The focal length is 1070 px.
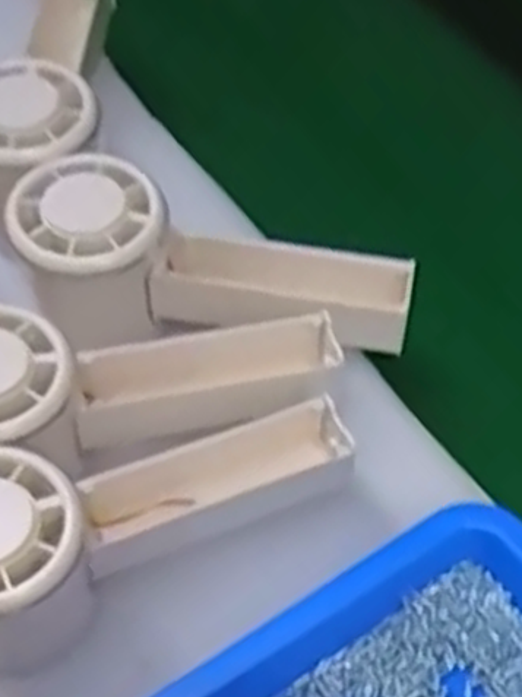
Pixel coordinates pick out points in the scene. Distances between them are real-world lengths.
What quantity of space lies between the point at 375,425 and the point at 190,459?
0.081 m

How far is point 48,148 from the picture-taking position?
16.89 inches

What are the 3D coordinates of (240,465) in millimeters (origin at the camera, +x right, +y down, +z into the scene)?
(-7, 43, 387)

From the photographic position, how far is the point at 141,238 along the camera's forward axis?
1.329 ft

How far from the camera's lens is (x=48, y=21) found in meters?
0.508

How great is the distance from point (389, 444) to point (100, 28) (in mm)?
244

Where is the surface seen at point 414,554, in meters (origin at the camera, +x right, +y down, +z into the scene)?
(0.053, 0.071, 0.360)

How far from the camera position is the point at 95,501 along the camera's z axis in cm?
36.6

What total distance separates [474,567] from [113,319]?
0.560ft

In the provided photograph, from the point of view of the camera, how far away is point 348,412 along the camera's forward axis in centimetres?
41.0

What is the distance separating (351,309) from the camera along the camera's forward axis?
0.413 metres

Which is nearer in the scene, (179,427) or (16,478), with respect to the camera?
(16,478)

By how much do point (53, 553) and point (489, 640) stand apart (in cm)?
15.1

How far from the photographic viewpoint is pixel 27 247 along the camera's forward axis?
1.326 ft

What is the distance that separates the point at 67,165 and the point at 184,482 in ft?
0.426

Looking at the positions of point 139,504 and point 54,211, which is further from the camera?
point 54,211

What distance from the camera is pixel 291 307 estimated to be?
0.422 m

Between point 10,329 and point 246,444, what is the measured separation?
9.0 cm

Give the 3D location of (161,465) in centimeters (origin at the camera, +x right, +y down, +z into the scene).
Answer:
(-3.4, 4.1, 37.3)

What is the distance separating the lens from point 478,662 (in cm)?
35.6

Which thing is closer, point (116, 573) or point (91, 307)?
point (116, 573)
